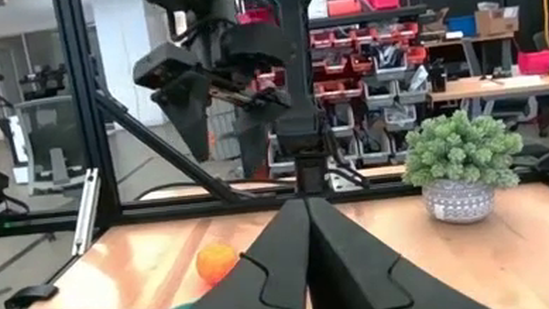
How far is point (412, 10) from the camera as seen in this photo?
6.798 ft

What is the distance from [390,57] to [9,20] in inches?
155.07

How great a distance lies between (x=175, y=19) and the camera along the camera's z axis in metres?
0.46

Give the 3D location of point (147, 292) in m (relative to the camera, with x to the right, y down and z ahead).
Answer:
(-0.151, 0.164, 0.544)

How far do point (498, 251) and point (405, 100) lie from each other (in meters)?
1.68

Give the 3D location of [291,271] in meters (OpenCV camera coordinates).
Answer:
(0.002, 0.018, 0.070)

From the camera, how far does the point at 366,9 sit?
2.11m

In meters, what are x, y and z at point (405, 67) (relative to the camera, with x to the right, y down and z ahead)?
(0.609, -0.408, 2.137)

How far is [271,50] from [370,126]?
1.93 meters

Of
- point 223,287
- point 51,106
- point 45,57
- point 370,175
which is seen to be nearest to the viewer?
point 223,287

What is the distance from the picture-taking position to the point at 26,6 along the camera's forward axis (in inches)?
170.13

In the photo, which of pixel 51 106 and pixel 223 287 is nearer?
pixel 223 287

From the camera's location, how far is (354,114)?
2.29 metres

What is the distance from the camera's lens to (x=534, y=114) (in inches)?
134.82

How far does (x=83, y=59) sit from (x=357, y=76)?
1644 millimetres

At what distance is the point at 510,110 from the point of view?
341.8cm

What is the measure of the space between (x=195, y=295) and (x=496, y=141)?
0.41 m

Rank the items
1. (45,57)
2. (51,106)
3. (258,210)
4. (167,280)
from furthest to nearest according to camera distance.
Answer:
(45,57)
(51,106)
(258,210)
(167,280)

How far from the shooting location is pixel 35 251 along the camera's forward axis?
2943mm

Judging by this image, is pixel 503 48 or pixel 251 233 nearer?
pixel 251 233

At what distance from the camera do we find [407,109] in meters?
2.16

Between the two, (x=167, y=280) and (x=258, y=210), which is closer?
(x=167, y=280)

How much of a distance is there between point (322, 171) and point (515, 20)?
3349mm
